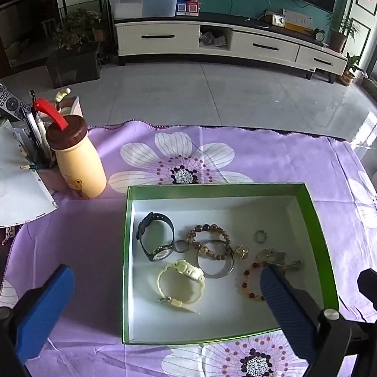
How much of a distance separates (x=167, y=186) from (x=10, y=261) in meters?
0.296

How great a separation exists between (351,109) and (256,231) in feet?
6.684

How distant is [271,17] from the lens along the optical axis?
1459mm

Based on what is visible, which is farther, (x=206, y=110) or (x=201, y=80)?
(x=201, y=80)

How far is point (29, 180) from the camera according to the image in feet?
1.034

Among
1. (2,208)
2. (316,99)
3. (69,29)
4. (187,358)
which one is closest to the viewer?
(187,358)

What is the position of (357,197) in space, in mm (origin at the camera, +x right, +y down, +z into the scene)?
(400, 14, 430)

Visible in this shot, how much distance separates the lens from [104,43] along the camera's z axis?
144.2 centimetres

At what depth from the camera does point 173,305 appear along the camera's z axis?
28.5 centimetres

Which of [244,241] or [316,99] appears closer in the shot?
[244,241]

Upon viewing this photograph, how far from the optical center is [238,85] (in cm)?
149.4

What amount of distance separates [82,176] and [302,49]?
2.001 m

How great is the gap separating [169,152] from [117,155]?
0.105 meters

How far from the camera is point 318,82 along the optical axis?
5.862ft

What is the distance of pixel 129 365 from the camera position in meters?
0.228

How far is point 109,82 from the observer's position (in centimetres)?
143.6

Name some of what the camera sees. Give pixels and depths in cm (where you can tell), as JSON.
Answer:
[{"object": "red bead bracelet", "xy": [245, 283]}, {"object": "cream watch", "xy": [183, 284], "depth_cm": 30.3}, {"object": "metal bangle", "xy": [216, 264]}, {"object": "green box", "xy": [320, 239], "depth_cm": 28.9}, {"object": "yellow bottle", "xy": [78, 158], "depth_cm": 30.3}, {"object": "pen holder", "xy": [38, 139], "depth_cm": 32.8}]

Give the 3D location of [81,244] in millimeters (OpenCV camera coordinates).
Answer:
(-167, 87, 323)
